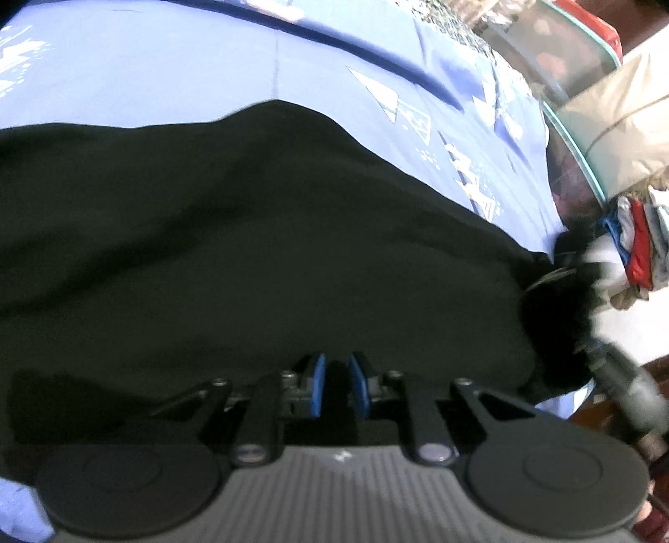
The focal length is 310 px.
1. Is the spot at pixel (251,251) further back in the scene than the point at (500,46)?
no
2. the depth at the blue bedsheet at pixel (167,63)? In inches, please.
7.9 inches or so.
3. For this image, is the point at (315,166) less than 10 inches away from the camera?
yes
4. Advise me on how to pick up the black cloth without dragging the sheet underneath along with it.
Pinch only the black cloth near an edge and lift it gently straight up.
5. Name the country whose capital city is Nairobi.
Kenya
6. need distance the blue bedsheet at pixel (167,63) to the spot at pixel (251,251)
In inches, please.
Approximately 8.9 inches.
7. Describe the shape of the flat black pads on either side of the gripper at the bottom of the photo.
They are rounded, roughly oval discs.
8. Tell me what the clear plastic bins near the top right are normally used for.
Storing household items
